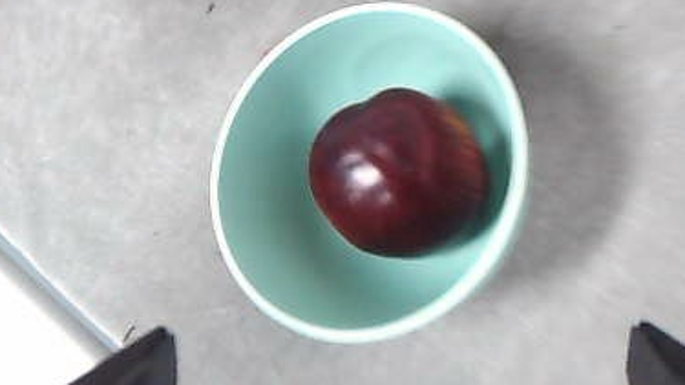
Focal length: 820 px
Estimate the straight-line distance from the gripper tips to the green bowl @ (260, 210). Roughly 19.1cm.
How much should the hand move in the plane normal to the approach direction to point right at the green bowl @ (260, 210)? Left: 5.3cm, then down: 5.8cm.
